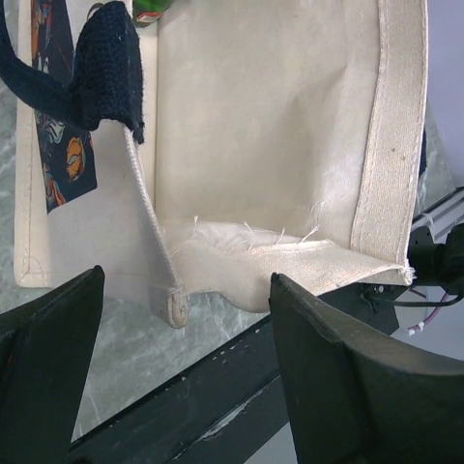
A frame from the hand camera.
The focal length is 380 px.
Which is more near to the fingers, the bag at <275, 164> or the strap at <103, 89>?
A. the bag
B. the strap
B
